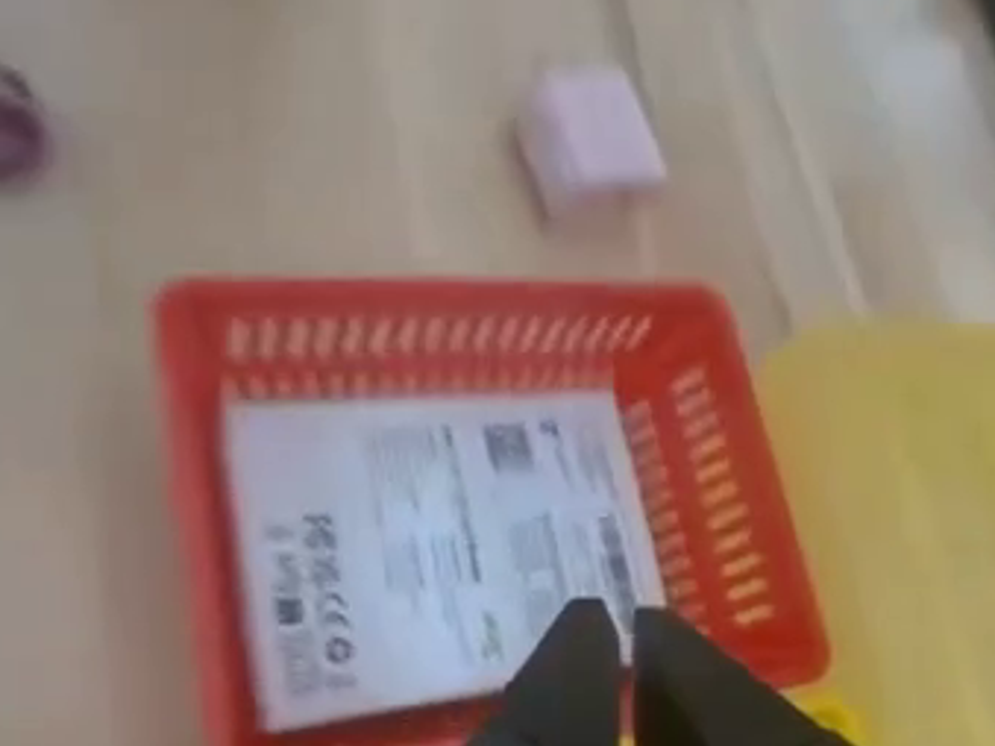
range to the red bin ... 251 mm
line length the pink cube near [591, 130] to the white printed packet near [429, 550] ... 157 mm
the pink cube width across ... 45 mm
